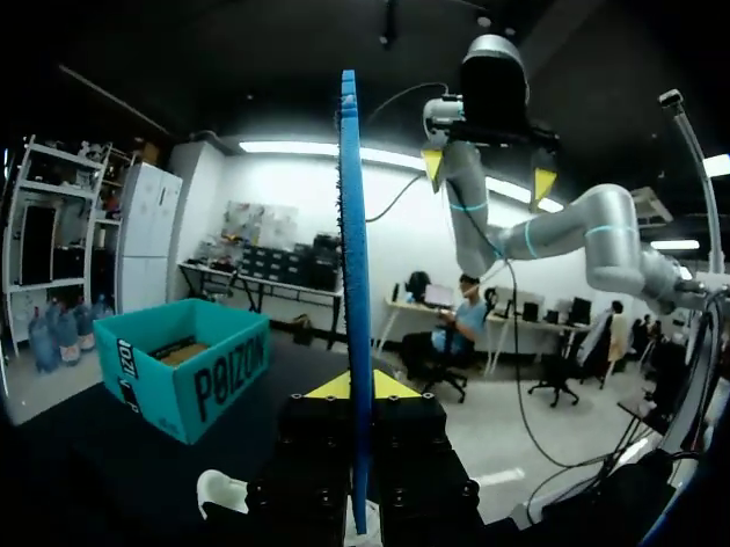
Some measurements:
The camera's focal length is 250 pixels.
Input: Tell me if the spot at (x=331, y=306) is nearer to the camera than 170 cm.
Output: No
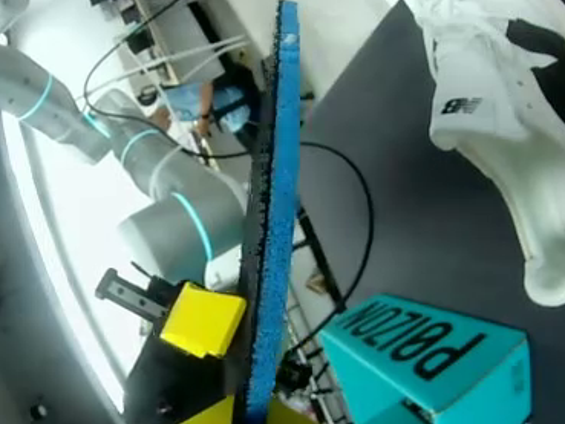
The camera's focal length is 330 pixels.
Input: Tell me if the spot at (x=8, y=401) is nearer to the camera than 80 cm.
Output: No
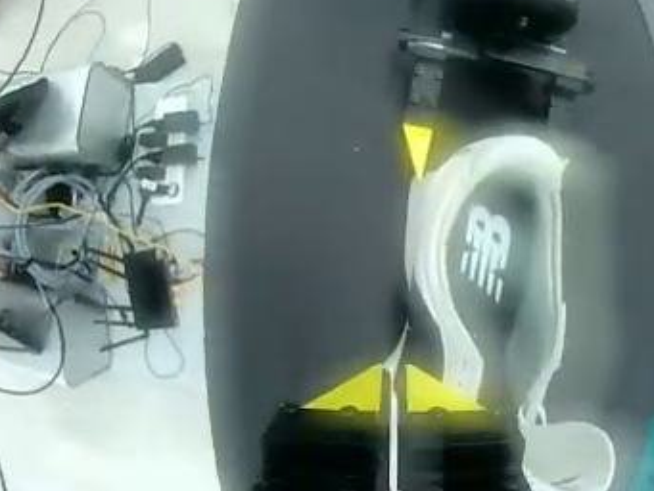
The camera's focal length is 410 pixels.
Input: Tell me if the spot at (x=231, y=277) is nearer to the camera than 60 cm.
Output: Yes
